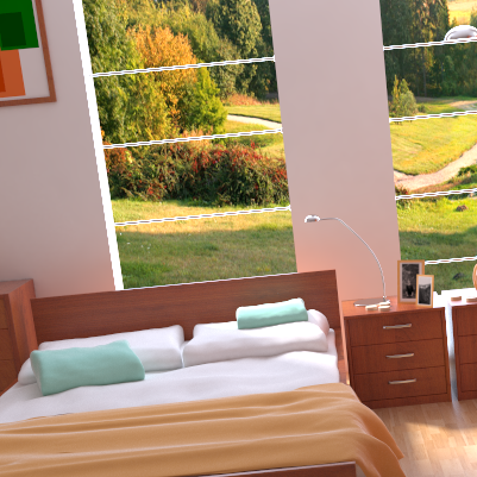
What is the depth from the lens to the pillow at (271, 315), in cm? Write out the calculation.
Opposite edges: (236, 319), (306, 309)
Actual span across the line of sight ≈ 31.9 cm
Span in pixels = sqrt((306 - 236)^2 + (319 - 309)^2) = 71 px
Focal length ≈ 1050 px
Distance = focal length * actual span / span in pixels = 1050 * 31.9 / 71 = 471.8 cm
